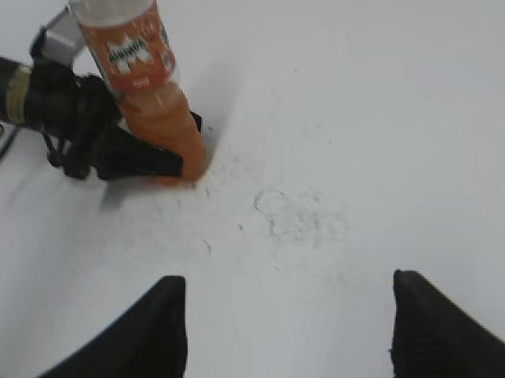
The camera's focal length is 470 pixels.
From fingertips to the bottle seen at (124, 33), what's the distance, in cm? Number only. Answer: 29.5
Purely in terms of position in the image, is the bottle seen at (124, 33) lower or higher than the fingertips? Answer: higher
